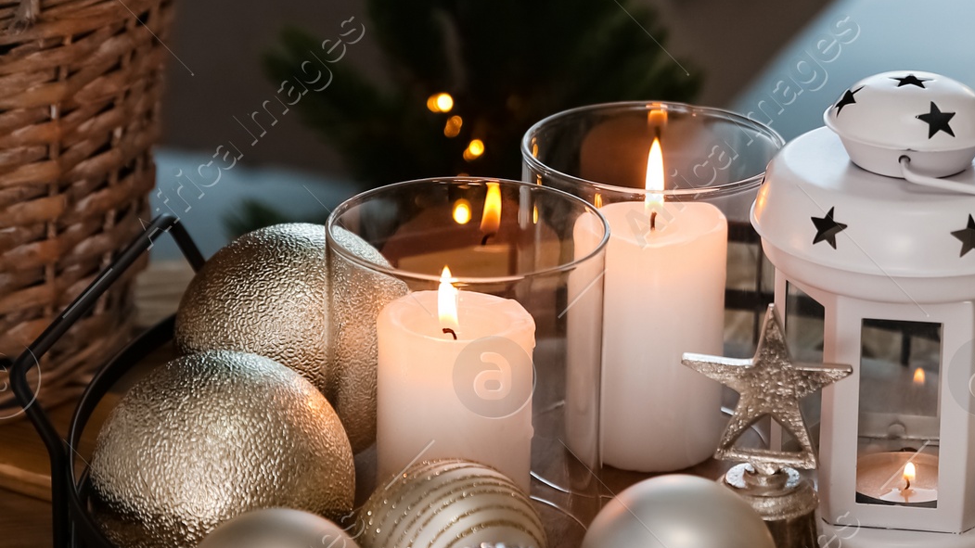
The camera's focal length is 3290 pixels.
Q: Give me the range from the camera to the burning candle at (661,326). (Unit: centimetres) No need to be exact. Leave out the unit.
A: 97
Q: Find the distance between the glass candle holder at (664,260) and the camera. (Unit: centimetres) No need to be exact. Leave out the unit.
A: 97
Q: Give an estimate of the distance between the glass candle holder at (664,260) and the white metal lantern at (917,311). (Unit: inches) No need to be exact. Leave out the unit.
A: 3
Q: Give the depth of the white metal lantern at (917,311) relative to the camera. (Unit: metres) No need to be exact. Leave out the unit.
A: 0.92
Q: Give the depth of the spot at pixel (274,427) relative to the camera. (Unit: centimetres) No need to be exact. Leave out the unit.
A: 92
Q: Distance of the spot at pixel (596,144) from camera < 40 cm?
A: Nope.
